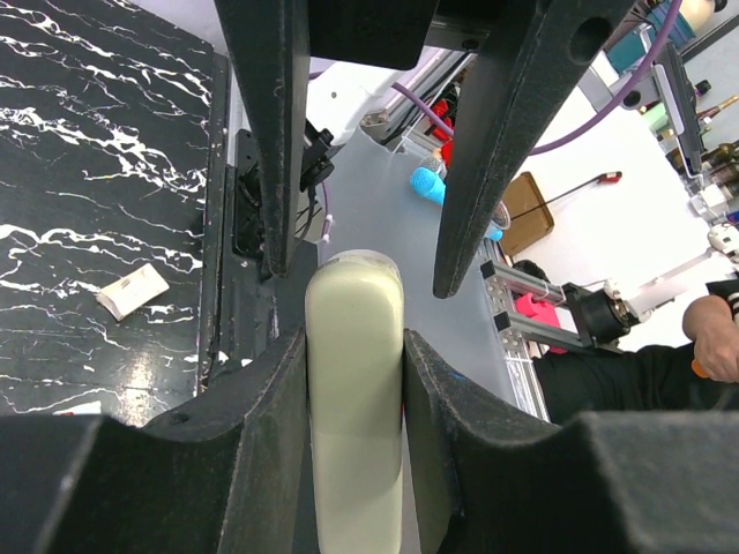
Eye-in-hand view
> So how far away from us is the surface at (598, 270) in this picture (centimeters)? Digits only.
230.7
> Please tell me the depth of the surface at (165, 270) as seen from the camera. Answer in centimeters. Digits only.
45.3
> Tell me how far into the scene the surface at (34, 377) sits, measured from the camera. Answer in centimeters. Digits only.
34.3
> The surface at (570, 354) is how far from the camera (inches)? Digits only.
38.3
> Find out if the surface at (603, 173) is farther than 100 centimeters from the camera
yes
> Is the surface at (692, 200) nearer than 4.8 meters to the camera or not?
yes
